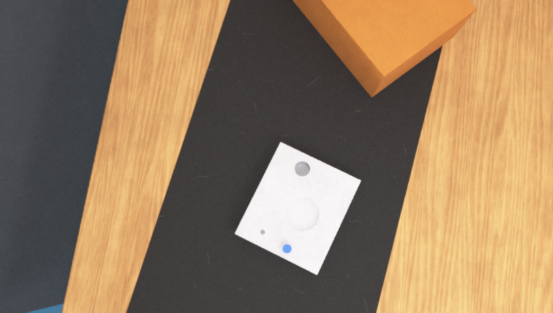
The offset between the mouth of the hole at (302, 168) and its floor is 2.1 cm.
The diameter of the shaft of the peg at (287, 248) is 1.3 cm.
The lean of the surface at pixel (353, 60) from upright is 0°.
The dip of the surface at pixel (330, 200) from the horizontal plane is 0°.
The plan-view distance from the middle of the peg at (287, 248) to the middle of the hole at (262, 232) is 4.1 cm.
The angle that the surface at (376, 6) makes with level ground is 0°.
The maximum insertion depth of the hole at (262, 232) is 0.9 cm.
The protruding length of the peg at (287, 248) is 0.9 cm.
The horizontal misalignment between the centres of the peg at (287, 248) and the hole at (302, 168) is 11.5 cm.
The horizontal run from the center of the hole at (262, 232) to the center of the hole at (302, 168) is 10.6 cm.
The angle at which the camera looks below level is 80°.
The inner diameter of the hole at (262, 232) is 0.7 cm.
